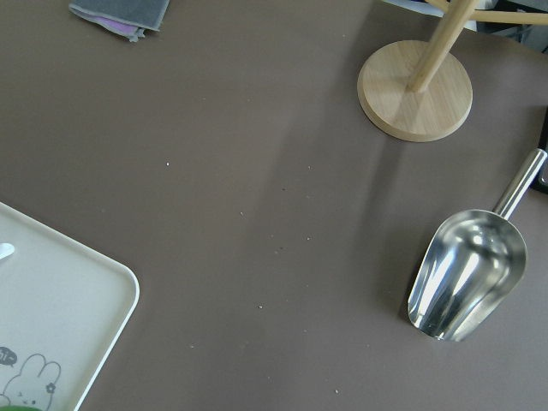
Measured from the camera, the surface at x=283, y=357 is 43 cm away.
Measured from the camera, the surface at x=275, y=90 is 54 cm away.
The surface at x=530, y=297 and the surface at x=442, y=75 differ in depth, and the closer of them is the surface at x=530, y=297.
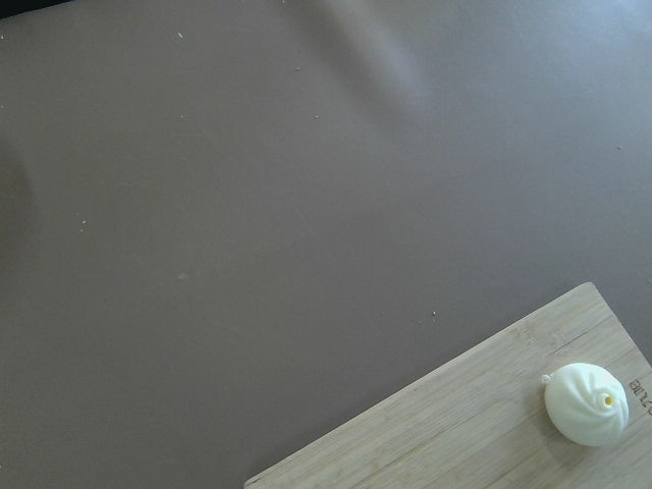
Measured from the camera, the surface at x=340, y=151 is 44 cm away.
Measured from the camera, the surface at x=340, y=228 is 42 cm away.
The surface at x=311, y=422 and the surface at x=311, y=128 differ in depth, and the closer of them is the surface at x=311, y=422.
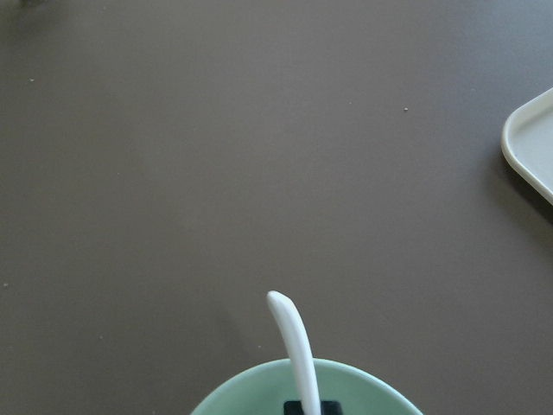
Measured from the camera, the surface at x=366, y=402 is 18 cm away.
Measured from the camera, the surface at x=92, y=253 is 30 cm away.
The surface at x=189, y=92 and the surface at x=219, y=341 differ in depth, and the closer of them is the surface at x=219, y=341.
